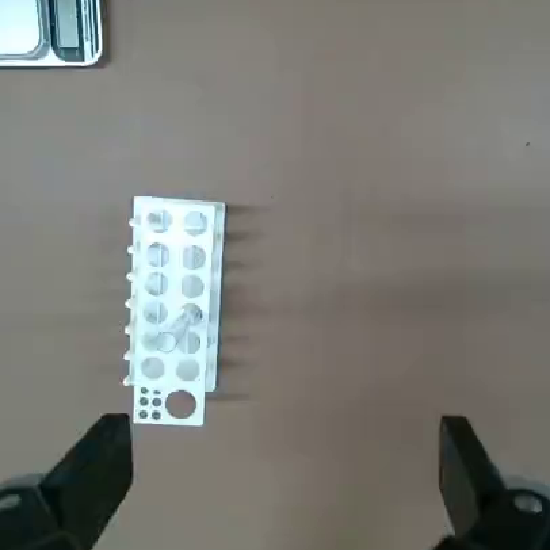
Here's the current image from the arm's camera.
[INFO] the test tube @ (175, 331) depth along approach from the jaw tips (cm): 34.6
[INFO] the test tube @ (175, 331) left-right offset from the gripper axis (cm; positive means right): -13.5
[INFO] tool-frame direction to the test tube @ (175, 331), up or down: down
